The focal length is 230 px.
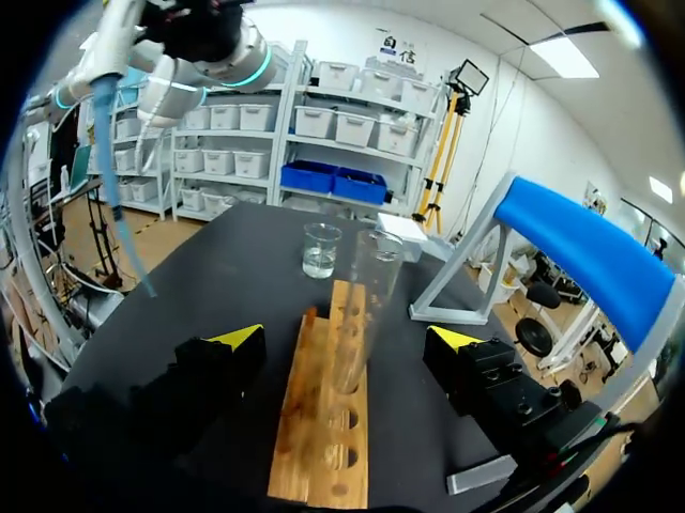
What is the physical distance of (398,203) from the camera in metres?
1.907

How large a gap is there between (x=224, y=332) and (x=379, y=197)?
1616mm

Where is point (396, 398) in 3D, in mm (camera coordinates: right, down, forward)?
(59, 177, 222)

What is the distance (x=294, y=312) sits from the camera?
1.052ft

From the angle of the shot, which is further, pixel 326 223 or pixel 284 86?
pixel 284 86

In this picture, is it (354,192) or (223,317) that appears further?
(354,192)

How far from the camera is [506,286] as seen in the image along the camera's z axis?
1.660 m

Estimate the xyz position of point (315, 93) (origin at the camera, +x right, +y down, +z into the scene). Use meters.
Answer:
(-0.254, -1.241, 1.468)

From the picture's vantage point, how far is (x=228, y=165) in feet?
5.688

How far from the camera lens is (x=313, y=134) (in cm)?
154.4

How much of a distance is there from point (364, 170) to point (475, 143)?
129.8 centimetres

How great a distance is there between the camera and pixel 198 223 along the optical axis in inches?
77.51

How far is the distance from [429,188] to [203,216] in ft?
6.776

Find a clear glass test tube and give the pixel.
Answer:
[369, 310]

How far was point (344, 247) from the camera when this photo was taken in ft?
1.743

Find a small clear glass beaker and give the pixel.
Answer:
(322, 251)

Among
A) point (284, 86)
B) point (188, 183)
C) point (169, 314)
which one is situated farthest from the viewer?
point (188, 183)

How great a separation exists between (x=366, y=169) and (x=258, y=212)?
1.786m

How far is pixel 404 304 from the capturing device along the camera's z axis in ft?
1.274
